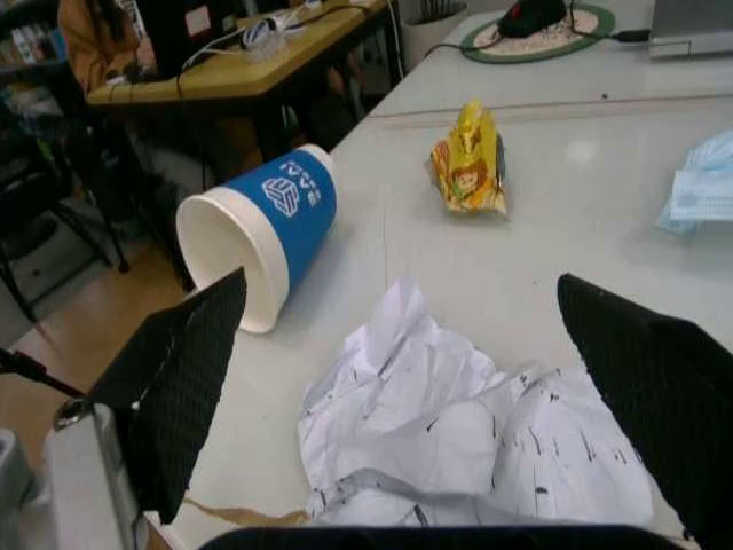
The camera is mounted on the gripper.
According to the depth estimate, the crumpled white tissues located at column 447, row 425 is 16.6 cm from the camera.
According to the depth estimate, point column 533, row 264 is 23.7 cm from the camera.
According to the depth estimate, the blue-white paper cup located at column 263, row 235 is 23.7 cm from the camera.
